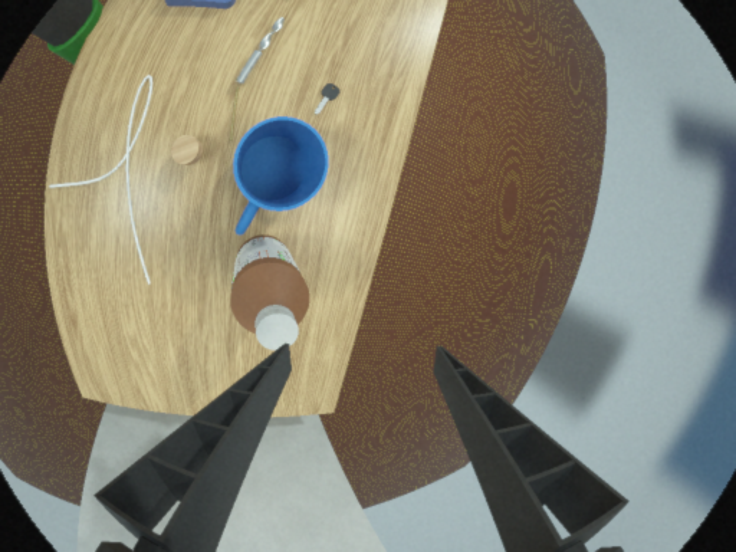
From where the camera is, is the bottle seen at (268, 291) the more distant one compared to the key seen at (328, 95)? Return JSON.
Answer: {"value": false}
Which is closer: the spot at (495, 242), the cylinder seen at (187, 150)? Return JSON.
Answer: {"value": "cylinder seen at (187, 150)"}
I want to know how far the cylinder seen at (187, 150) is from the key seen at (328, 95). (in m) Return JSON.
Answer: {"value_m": 0.173}
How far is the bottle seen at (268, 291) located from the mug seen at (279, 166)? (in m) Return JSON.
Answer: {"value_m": 0.163}
